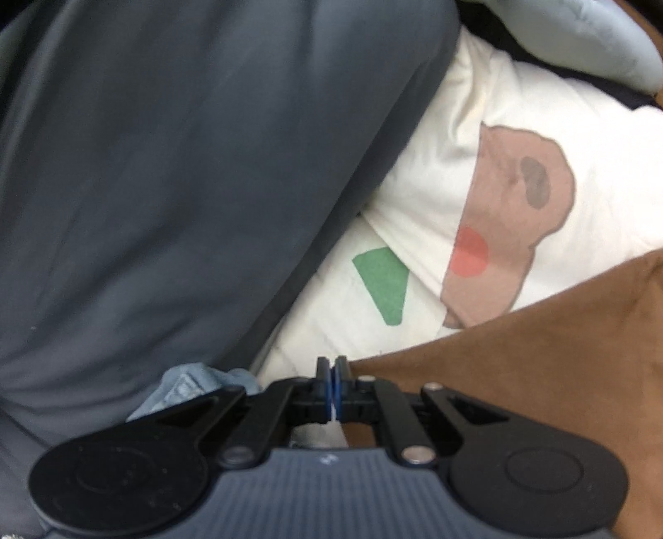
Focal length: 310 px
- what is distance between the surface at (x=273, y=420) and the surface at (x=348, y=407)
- 3.1cm.
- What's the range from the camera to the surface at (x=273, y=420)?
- 7.4cm.
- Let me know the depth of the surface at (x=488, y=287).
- 17.3cm.
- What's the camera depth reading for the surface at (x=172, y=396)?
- 13.5cm.
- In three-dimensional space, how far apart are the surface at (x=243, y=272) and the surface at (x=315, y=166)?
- 7.1cm.
